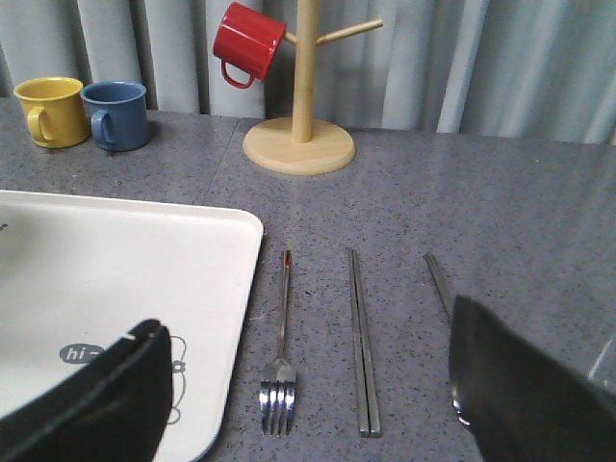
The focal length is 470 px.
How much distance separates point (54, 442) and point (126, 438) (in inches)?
1.01

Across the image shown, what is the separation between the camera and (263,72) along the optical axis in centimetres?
53.6

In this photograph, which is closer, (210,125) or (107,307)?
(107,307)

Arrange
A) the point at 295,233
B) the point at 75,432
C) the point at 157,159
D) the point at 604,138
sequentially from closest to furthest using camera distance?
the point at 75,432 < the point at 295,233 < the point at 157,159 < the point at 604,138

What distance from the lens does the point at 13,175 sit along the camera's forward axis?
53.1cm

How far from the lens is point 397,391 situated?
34.0cm

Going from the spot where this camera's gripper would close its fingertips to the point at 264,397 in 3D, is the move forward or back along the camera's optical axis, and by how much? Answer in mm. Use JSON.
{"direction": "forward", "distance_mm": 209}

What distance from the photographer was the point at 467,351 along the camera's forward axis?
10.7 centimetres

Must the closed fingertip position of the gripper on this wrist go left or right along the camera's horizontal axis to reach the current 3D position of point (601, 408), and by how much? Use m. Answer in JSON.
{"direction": "right", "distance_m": 0.042}

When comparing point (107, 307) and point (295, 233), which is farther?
point (295, 233)

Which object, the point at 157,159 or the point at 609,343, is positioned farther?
the point at 157,159

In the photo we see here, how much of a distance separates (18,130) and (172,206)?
0.289 m

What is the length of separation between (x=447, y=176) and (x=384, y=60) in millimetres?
185

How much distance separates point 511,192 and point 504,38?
21.5cm

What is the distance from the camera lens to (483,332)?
10.0 cm

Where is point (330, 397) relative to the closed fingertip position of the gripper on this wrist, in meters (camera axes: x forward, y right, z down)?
(0.216, 0.015, 0.092)

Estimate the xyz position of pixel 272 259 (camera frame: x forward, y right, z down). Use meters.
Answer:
(0.446, -0.030, 0.037)

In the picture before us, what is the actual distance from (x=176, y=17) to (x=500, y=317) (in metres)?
0.533

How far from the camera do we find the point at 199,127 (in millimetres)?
657

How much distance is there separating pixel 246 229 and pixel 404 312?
17.4 cm

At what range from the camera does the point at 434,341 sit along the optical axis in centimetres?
37.9

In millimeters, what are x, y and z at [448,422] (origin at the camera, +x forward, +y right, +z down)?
(323, 97, 137)

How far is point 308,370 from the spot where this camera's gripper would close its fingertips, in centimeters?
24.6

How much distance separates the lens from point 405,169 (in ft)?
1.967

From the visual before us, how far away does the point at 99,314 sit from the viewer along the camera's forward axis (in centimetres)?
37.7

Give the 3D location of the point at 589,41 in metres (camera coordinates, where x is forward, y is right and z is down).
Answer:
(0.630, 0.375, -0.235)

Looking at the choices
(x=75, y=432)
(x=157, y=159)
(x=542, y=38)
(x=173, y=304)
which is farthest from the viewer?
(x=542, y=38)
